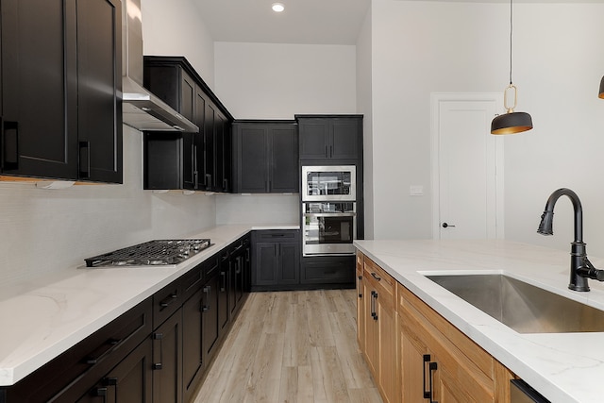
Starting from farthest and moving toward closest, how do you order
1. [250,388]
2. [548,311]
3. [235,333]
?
[235,333] > [250,388] > [548,311]

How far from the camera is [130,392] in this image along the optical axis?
125cm

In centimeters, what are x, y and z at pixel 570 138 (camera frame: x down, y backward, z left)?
(-77, -399, -328)

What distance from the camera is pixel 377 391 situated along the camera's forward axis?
7.14 ft

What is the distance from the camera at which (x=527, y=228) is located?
3994 mm

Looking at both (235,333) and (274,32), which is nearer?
(235,333)

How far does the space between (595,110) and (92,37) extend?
5.18 meters

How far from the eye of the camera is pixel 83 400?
3.19 feet

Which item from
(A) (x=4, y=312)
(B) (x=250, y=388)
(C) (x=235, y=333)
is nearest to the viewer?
(A) (x=4, y=312)

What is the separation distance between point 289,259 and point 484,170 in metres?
2.72

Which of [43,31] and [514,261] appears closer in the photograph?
[43,31]

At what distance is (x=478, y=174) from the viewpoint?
13.0ft

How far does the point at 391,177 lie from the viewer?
3.94 meters

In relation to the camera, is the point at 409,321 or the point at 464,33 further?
the point at 464,33

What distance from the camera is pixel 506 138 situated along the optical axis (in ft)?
13.1

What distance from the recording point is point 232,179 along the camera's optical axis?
4.71 m

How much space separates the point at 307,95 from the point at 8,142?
4.59 metres

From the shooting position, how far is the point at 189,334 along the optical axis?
1928mm

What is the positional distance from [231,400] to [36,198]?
1613 mm

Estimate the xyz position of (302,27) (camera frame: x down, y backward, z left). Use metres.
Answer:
(-2.43, -4.58, -0.01)

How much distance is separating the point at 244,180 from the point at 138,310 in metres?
3.53

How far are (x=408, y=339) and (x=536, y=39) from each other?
4360 millimetres

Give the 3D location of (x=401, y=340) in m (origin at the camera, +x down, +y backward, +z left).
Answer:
(0.65, -1.53, -0.46)
